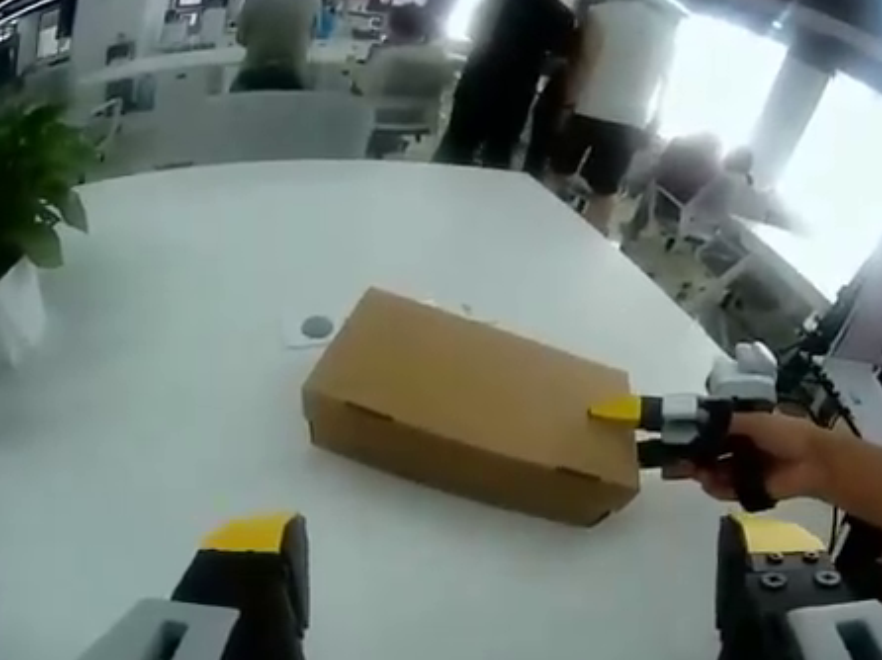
(1) Is the closed brown cardboard shoe box's width under 40 cm? Write 1 for yes and 0 for no.
Solution: 1
(2) Estimate depth: the closed brown cardboard shoe box.
Solution: About 35.3 cm
(3) Estimate the real-world distance between the closed brown cardboard shoe box near (463, 404) and the white table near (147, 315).
Solution: About 43.5 cm
(4) What distance is the white table from the camera at?
Solution: About 39.3 cm
